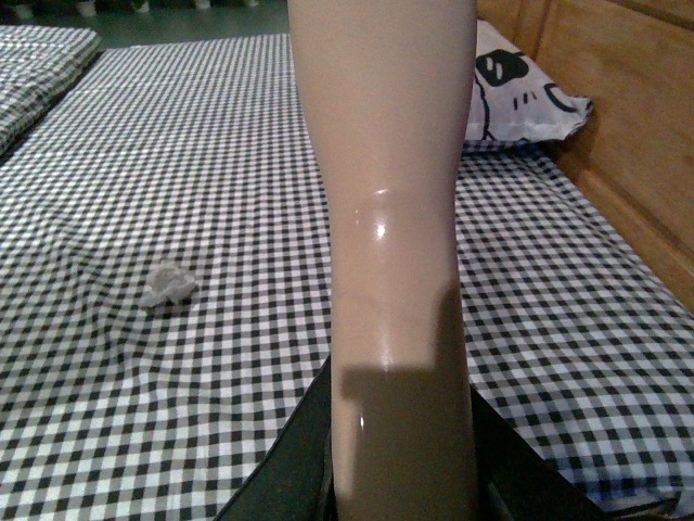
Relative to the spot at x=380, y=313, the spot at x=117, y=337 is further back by 40.2 cm.
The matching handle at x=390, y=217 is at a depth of 7.9 cm.
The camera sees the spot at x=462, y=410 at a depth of 7.0 cm.
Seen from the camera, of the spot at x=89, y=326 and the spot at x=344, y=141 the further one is the spot at x=89, y=326.
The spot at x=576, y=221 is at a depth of 60.2 cm.
